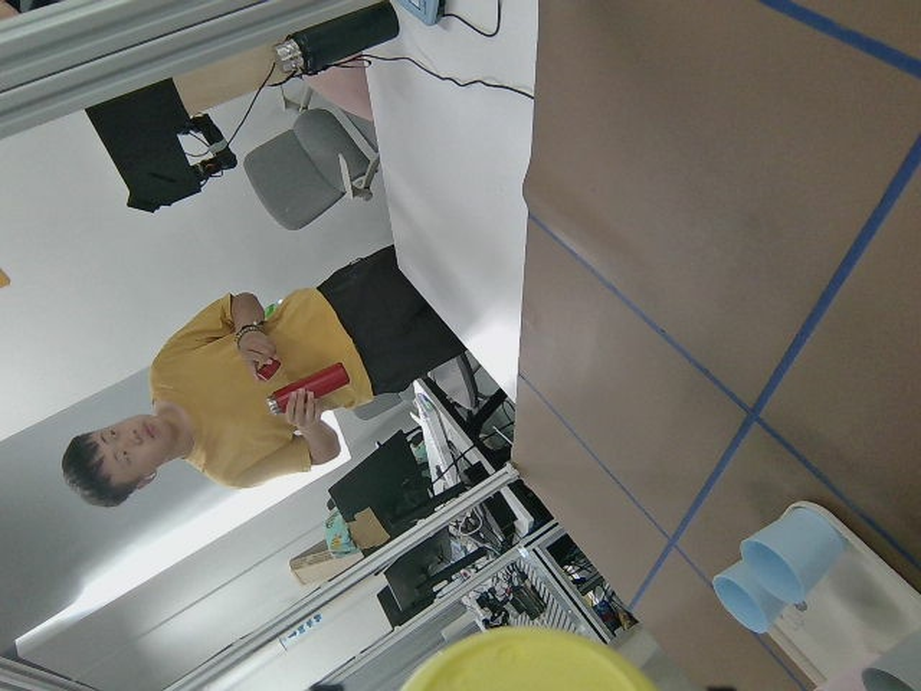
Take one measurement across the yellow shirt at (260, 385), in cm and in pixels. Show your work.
Physical size ≈ 49.0 cm
Edges: (193, 423), (349, 336)
Apparent size = √((349 - 193)² + (423 - 336)²) = 179 px
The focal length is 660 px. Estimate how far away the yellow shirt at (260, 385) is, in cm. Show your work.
Depth = focal length · physical size / apparent size = 660 · 49.0 / 179 = 180.7 cm
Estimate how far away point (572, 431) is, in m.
1.174
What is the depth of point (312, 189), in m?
2.573
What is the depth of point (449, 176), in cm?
132.8
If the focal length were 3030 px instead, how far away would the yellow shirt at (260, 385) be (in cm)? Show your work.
Depth = focal length · physical size / apparent size = 3030 · 49.0 / 179 = 829.4 cm
